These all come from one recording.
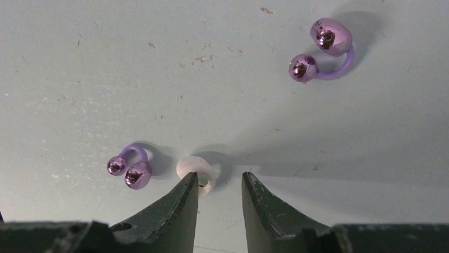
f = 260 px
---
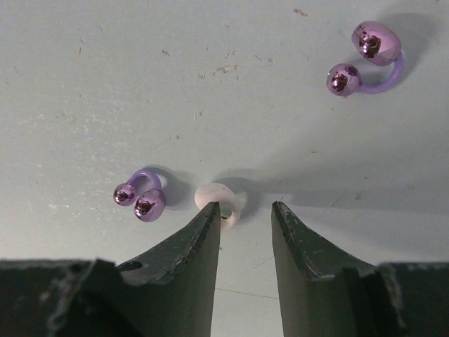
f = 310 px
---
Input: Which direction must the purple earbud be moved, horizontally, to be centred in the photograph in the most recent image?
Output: right
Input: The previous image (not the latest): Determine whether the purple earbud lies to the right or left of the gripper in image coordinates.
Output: left
